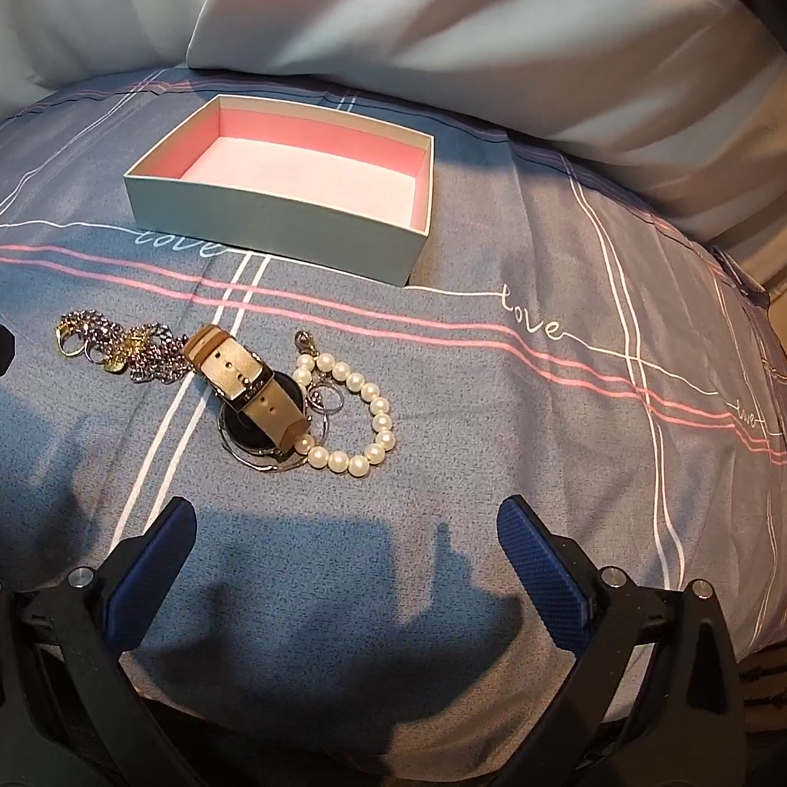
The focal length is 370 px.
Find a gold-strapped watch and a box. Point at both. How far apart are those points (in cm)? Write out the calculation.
Gold-strapped watch: pixel (238, 375), depth ≈ 12.8 cm
Box: pixel (302, 181), depth ≈ 27.4 cm
Difference across the image ≈ 16.8 cm
Depth difference = 27.4 − 12.8 = 14.6 cm
Total distance = √(difference across the image² + depth difference²) = √(16.8² + 14.6²) = 22.3 cm
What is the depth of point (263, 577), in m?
0.14
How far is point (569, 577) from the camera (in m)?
0.07
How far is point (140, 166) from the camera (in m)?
0.19
